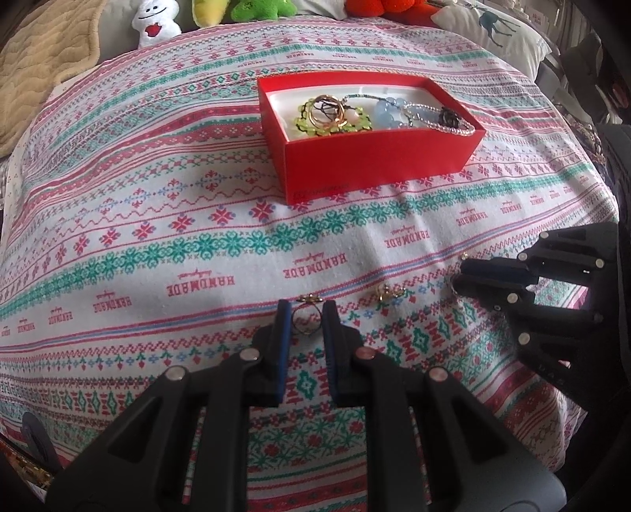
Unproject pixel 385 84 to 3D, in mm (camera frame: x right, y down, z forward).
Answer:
(79, -160, 188)

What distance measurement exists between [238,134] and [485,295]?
0.773 ft

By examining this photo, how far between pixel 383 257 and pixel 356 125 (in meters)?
0.099

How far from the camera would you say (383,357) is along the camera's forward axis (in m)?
0.076

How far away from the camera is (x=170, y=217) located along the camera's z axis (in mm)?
151

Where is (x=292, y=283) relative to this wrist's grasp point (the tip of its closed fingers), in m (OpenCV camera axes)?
(-0.007, -0.014, 0.012)

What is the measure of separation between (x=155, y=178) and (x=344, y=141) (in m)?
0.145

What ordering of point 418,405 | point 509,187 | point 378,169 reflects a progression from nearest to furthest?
point 418,405 → point 378,169 → point 509,187

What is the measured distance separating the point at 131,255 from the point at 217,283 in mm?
64

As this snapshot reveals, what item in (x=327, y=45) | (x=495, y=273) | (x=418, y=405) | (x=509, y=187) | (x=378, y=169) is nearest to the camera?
(x=418, y=405)

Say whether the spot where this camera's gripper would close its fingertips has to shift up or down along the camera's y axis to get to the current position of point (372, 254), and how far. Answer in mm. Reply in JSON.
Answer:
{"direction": "up", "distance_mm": 31}

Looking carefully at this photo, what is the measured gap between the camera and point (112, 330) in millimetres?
115

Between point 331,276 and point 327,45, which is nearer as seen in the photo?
point 331,276

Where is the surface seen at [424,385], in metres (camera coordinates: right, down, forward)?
(0.039, 0.045, 0.063)

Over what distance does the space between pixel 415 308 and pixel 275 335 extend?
9.2 centimetres

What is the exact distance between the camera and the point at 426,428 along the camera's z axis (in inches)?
2.09

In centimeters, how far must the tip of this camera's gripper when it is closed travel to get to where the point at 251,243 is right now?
5.5

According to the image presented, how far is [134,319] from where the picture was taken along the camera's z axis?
120 millimetres

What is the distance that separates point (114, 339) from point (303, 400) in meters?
0.125

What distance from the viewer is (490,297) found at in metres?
0.115

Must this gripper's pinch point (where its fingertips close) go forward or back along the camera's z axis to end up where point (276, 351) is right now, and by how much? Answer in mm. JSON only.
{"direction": "back", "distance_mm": 49}

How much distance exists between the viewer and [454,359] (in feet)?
0.380

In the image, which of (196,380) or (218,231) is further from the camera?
(218,231)

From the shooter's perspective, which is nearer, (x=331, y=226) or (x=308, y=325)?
(x=308, y=325)

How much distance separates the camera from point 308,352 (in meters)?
0.122

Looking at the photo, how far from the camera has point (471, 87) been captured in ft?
0.987

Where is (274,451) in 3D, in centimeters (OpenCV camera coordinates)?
(-1.6, 10.3, 9.0)
